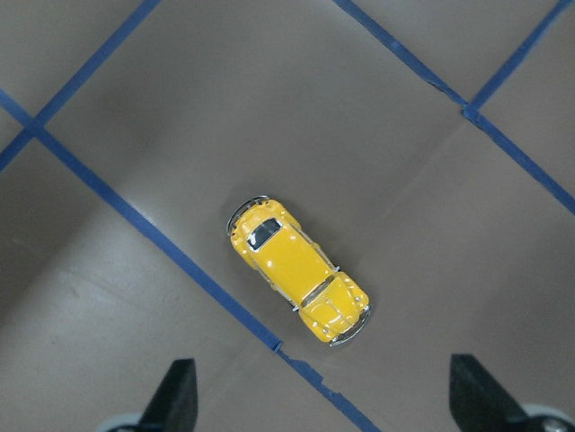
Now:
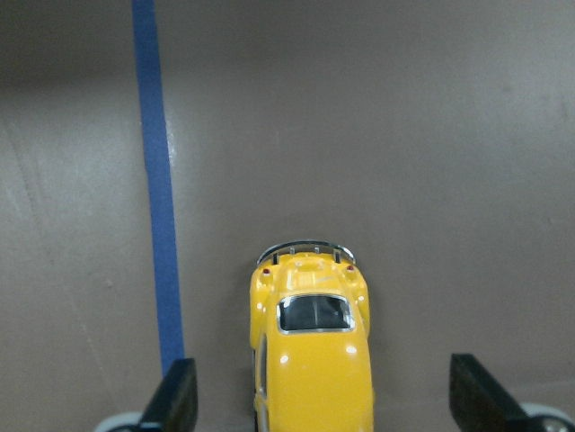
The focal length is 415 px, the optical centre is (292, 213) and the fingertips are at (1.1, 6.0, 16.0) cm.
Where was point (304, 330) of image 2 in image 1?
[265, 241]
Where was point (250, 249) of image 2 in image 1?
[221, 231]
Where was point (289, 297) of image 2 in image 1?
[251, 234]
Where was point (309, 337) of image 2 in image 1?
[270, 242]
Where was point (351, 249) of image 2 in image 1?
[263, 193]
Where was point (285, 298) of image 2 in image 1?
[249, 236]
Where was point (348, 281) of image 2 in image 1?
[270, 209]
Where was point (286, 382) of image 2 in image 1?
[277, 270]
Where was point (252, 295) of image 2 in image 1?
[237, 250]
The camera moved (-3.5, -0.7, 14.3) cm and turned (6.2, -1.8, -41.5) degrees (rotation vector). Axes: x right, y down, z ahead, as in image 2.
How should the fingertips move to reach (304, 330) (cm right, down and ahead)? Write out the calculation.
Match in image 1: (265, 241)
Lens distortion: small
Without the rotation = (265, 241) rotated by (-6.2, 1.8, 41.5) degrees = (249, 262)
Disparity in y = 262 - 330 = -68 px
Pixels from centre = 262 - 213 = 49 px
Depth = (focal length × move down - pixels from centre × move ahead) / disparity = (415 × (-0.7) - 49 × 14.3) / (-68) = (-290.5 - 700.7) / (-68) = -991.2 / (-68) = 14.6 cm
Right of the camera = (x - centre x) × depth / focal length = (304 - 292) × 14.6 / 415 = 0.4 cm
Down from the camera = (y - centre y) × depth / focal length = (330 - 213) × 14.6 / 415 = 4.1 cm
Offset = (right, down, depth) - fingertips = (0.4, 4.1, 14.6) - (1.1, 6.0, 16.0) = (-0.7, -1.9, -1.4) cm
Between the fingers? no
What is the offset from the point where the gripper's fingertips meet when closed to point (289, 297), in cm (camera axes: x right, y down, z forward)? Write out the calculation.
Match in image 1: (251, 234)
Lens distortion: small
Without the rotation = (251, 234) rotated by (-6.2, 1.8, 41.5) degrees = (244, 247)
Disparity in y = 247 - 297 = -50 px
Pixels from centre = 247 - 213 = 34 px
Depth = (focal length × move down - pixels from centre × move ahead) / disparity = (415 × (-0.7) - 34 × 14.3) / (-50) = (-290.5 - 486.2) / (-50) = -776.7 / (-50) = 15.5 cm
Right of the camera = (x - centre x) × depth / focal length = (289 - 292) × 15.5 / 415 = -0.1 cm
Down from the camera = (y - centre y) × depth / focal length = (297 - 213) × 15.5 / 415 = 3.1 cm
Offset = (right, down, depth) - fingertips = (-0.1, 3.1, 15.5) - (1.1, 6.0, 16.0) = (-1.2, -2.9, -0.5) cm
Between the fingers? no
